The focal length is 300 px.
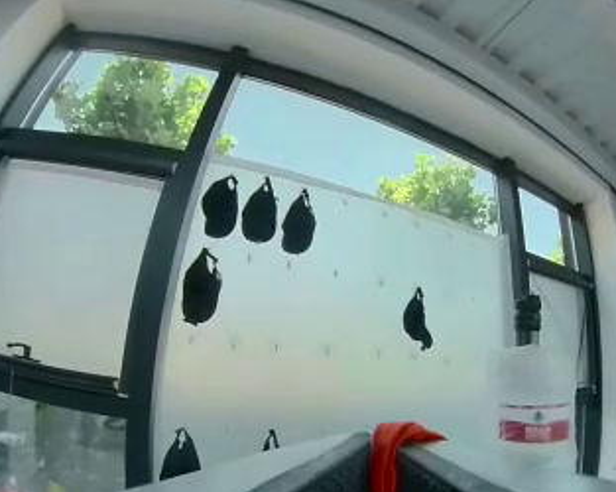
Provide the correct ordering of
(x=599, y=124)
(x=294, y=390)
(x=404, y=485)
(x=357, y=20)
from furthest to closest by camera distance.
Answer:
(x=599, y=124), (x=357, y=20), (x=294, y=390), (x=404, y=485)

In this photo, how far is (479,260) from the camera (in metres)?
1.428

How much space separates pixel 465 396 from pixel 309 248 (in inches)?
39.40

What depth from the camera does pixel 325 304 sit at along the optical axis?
115.0cm

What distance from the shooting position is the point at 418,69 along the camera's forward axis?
1.299 metres

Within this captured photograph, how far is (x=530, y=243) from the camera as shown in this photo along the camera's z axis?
161.1 cm

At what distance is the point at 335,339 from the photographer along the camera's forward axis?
1.112 meters

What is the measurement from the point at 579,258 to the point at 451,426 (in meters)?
1.777

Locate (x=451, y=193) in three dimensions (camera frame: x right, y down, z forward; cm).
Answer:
(79.0, -31.4, 154.7)

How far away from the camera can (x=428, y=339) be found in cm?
120.1

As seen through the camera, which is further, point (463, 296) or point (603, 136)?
point (603, 136)

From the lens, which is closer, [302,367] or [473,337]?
[302,367]

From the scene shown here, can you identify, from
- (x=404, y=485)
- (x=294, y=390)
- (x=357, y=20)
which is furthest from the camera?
(x=357, y=20)

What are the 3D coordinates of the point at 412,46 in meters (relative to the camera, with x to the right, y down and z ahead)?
(0.460, -0.997, 1.292)

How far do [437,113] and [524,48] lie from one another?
633 millimetres

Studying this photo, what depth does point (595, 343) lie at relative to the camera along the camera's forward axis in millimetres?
1415

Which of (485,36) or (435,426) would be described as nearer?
(435,426)

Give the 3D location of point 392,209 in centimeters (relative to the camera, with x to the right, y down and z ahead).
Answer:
(39.6, -18.1, 138.3)

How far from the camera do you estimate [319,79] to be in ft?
4.881

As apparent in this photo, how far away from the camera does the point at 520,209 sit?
1534 millimetres

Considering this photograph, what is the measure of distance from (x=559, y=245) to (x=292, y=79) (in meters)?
2.114

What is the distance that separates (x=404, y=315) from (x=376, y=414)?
0.437 meters

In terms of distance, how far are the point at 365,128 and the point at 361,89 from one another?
214mm
